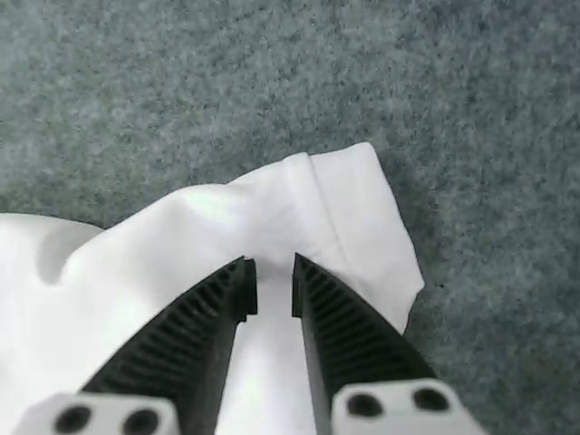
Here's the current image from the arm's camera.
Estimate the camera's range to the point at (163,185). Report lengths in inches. 5.8 in
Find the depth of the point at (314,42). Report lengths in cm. 13.3 cm
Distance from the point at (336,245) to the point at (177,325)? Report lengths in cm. 5.5 cm
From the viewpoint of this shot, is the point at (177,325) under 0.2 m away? yes
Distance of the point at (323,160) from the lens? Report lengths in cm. 13.0 cm
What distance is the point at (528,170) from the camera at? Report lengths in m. 0.132 m
